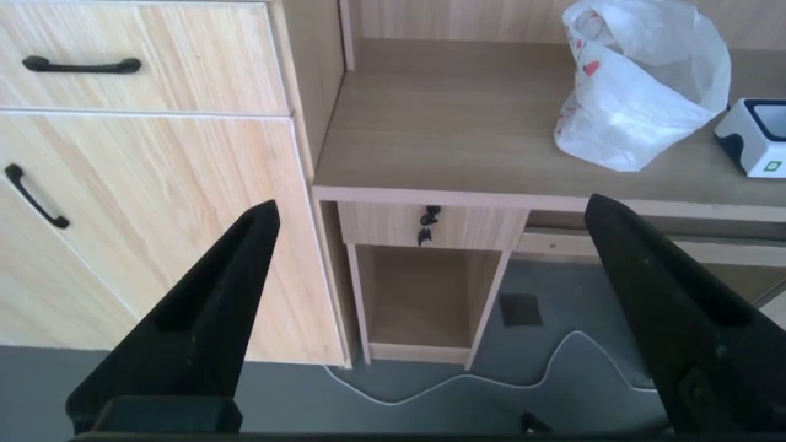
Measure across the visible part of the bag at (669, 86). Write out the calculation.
Real span ~ 20.2 cm
Edge pixels: (575, 80), (728, 91)
Span in the image = sqrt((728 - 575)**2 + (91 - 80)**2) = 153 px
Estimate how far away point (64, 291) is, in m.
0.816
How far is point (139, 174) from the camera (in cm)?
56.6
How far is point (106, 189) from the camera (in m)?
0.589
